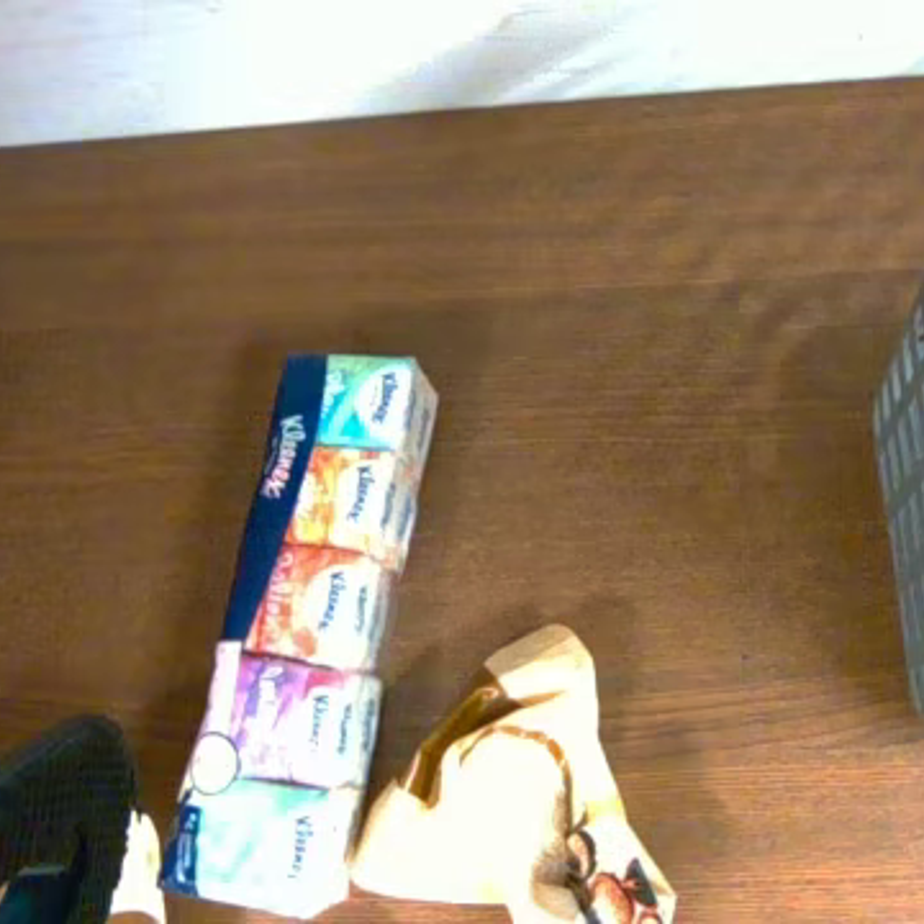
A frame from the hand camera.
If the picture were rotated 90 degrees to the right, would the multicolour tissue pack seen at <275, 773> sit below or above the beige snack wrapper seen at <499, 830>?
Above
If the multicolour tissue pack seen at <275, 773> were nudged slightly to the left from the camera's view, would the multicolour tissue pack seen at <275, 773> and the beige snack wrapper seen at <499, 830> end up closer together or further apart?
Further apart
